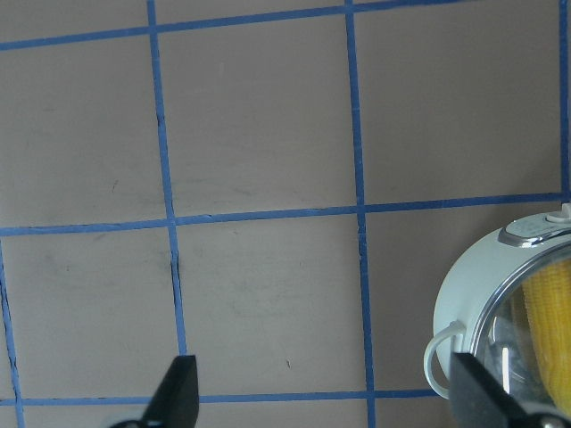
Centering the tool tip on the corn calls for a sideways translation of 24.6 cm to the right.
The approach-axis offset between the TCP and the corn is 24.5 cm.
